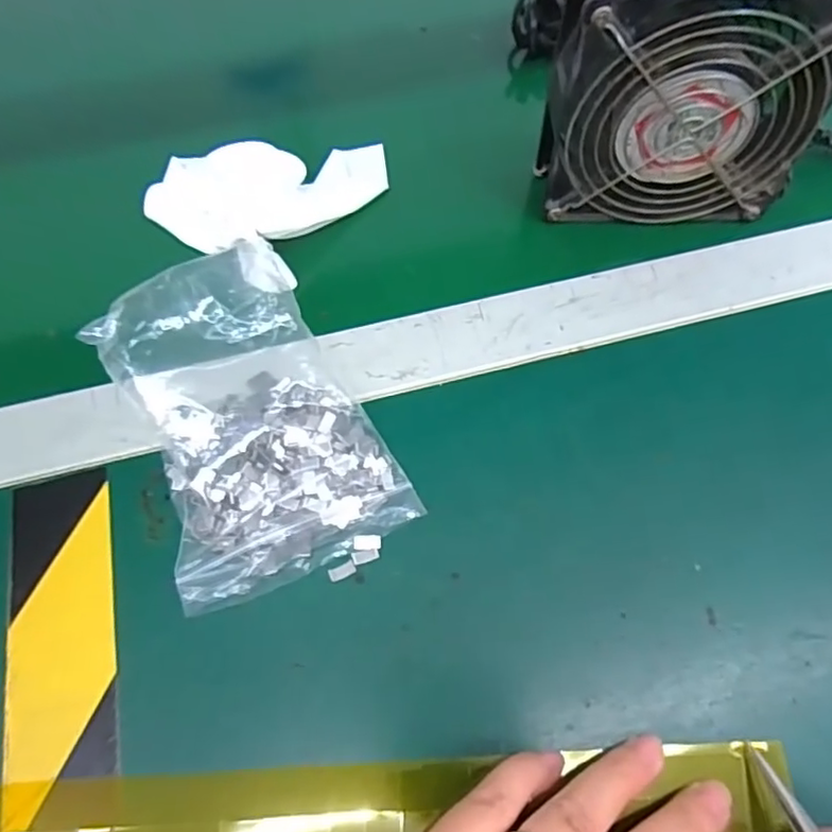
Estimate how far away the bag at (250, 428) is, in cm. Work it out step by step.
Opposite edges: (186, 261), (308, 573)
True size ≈ 14.0 cm
Size in pixels = √((308 − 186)² + (573 − 261)²) = 335 px
Focal length ≈ 640 px
Distance from the camera = focal length × true size ÷ size in pixels = 640 × 14.0 ÷ 335 = 26.7 cm
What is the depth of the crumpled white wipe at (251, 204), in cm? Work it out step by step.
Opposite edges: (143, 213), (386, 167)
True size ≈ 13.7 cm
Size in pixels = √((386 − 143)² + (213 − 167)²) = 247 px
Distance from the camera = focal length × true size ÷ size in pixels = 640 × 13.7 ÷ 247 = 35.5 cm
